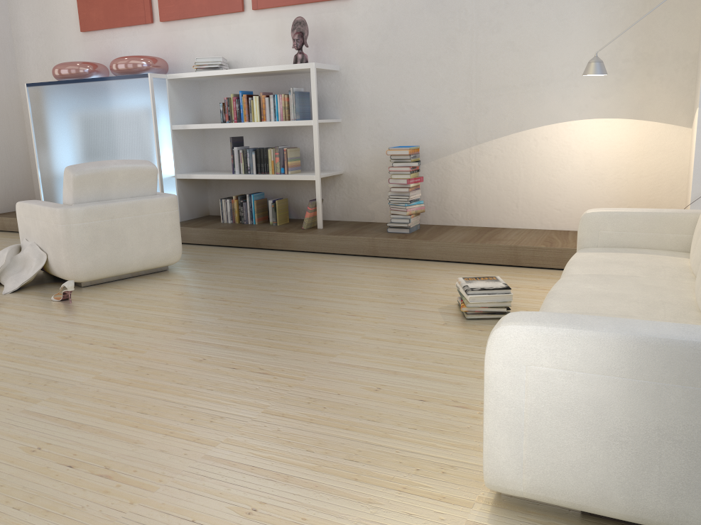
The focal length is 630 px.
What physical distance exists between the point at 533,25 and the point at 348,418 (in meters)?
3.74

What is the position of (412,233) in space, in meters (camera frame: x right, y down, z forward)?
(0.51, -0.24, 5.16)

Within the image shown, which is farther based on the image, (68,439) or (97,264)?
(97,264)

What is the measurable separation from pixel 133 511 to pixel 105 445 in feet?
1.49

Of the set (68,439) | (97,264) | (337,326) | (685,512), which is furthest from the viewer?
(97,264)

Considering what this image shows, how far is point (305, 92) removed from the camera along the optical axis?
18.0ft

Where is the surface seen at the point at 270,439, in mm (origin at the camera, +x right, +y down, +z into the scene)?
(-281, 620, 2202)

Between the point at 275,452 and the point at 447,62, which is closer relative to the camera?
the point at 275,452

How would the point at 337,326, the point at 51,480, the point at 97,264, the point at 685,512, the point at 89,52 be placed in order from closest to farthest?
the point at 685,512 → the point at 51,480 → the point at 337,326 → the point at 97,264 → the point at 89,52

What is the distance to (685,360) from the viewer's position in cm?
143

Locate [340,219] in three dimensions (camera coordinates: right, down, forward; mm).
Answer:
(-94, -404, 5923)

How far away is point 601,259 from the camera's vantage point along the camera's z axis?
304cm

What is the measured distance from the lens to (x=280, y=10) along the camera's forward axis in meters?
5.73

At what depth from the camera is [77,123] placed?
20.4 feet

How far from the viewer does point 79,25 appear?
677 cm

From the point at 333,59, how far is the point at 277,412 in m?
4.00

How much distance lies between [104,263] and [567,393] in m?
3.62

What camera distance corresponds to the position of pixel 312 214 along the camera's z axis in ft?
18.1

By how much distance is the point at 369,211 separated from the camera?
577cm

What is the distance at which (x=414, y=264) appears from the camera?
15.7ft

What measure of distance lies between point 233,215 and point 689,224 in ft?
13.1

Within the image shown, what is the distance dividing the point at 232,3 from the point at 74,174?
2.58 meters

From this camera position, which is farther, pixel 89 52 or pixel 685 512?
pixel 89 52
